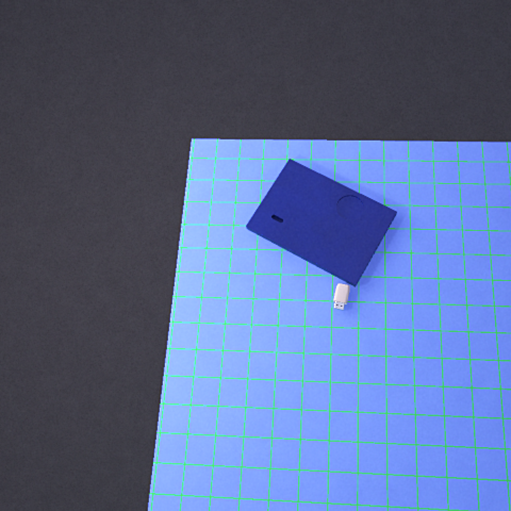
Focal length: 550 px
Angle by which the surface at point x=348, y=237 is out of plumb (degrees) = 90
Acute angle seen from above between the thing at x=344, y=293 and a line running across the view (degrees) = 75
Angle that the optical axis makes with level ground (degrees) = 70
